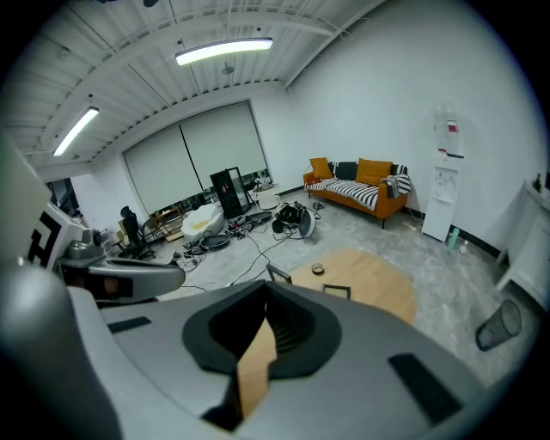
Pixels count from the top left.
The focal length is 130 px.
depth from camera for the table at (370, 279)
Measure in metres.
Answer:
0.43
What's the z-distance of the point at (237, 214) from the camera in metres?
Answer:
2.76
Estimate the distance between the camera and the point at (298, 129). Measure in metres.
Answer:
2.71
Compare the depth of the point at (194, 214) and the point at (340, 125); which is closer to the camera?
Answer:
point at (340, 125)
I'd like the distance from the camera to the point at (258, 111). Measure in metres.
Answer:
2.41
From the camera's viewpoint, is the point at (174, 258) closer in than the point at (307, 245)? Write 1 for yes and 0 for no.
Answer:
0
